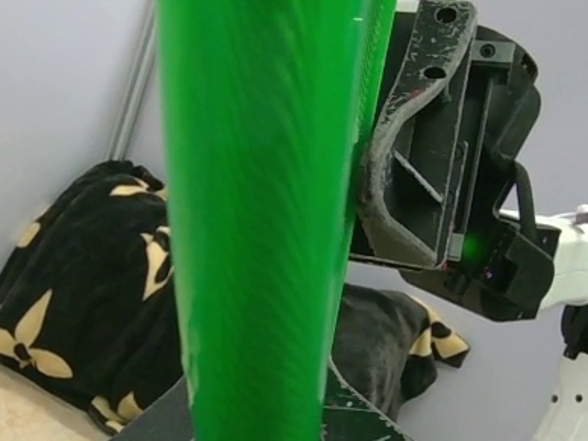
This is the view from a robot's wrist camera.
> The point at (496, 243) is how far from the camera? A rough figure will do. Write numbers in words.
thirty-five centimetres
> The point at (143, 67) is how far from the camera? A rough figure will do. Write numbers in words.
one hundred nine centimetres
> The point at (199, 255) is how far from the camera? A rough figure will do. Write numbers in words.
six centimetres
> The point at (552, 75) is how far from the camera? A rough figure will do. Write numbers in words.
eighty-five centimetres
> The point at (123, 247) is how far from the camera? A rough figure will do. Write numbers in words.
eighty-seven centimetres
> The point at (35, 3) is how far from the camera? A rough figure will do. Write numbers in words.
eighty-eight centimetres
> How far from the camera would you say the point at (452, 40) is? A rough figure will do. Write numbers in words.
twenty-five centimetres
